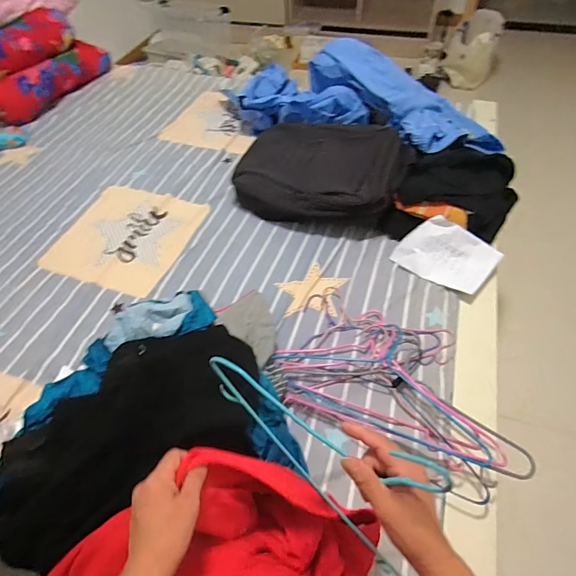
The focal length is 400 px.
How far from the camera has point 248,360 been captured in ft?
2.227

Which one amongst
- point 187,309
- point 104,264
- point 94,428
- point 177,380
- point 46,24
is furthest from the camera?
point 46,24

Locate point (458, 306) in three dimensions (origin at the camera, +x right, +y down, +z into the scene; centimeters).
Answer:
(36.2, 4.0, 85.0)

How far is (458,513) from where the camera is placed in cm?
61.9

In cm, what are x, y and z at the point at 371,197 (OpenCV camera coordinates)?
(18.9, -20.7, 91.1)

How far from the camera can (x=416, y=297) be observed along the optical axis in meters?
0.874

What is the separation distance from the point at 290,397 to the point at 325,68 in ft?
3.429

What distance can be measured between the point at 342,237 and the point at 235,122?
2.133 ft

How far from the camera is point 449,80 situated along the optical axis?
90.02 inches

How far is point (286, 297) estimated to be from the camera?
0.900 m

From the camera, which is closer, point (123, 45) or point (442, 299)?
point (442, 299)

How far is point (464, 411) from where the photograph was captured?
2.328 ft

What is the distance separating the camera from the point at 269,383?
68.2 centimetres

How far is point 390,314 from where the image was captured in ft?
2.808

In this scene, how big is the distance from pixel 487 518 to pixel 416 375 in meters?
0.246

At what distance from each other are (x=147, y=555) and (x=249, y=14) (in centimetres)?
270.7

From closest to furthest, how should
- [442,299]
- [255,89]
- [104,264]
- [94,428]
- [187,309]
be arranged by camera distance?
[94,428]
[187,309]
[442,299]
[104,264]
[255,89]

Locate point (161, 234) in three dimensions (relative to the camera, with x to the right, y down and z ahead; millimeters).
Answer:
(-330, -139, 1044)

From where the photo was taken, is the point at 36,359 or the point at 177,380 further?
the point at 36,359

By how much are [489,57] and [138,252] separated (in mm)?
2225

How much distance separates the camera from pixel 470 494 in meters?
0.634

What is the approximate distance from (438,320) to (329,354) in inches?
9.46

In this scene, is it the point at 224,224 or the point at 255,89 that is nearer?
the point at 224,224
